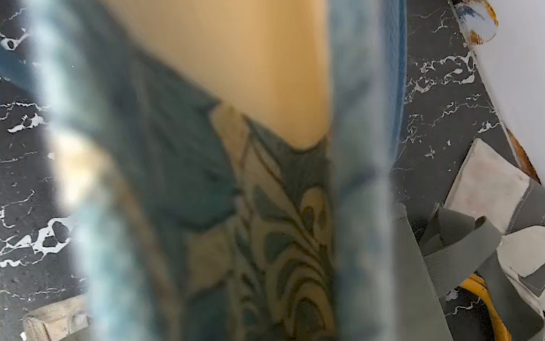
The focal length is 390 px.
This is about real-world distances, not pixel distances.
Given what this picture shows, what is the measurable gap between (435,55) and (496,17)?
0.100 m

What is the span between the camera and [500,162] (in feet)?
1.514

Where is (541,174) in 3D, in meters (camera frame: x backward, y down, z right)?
(-0.493, 0.003, 0.370)

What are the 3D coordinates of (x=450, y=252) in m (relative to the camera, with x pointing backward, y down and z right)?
(-0.341, 0.071, 0.167)

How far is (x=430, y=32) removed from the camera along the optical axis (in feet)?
1.672

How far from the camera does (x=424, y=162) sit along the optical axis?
451mm

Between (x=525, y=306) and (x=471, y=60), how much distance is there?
0.306 meters

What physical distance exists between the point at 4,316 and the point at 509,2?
0.610m

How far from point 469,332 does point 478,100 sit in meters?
0.279

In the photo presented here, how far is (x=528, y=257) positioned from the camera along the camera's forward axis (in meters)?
0.417

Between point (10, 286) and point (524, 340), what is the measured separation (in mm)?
456

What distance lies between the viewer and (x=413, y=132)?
45.9cm

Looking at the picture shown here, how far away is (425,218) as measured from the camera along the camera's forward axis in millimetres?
429

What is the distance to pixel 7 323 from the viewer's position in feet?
1.072

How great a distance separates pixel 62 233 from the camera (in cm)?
35.4

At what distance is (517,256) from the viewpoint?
0.420 m

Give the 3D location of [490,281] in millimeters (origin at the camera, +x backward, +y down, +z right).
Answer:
(-394, 114, 243)
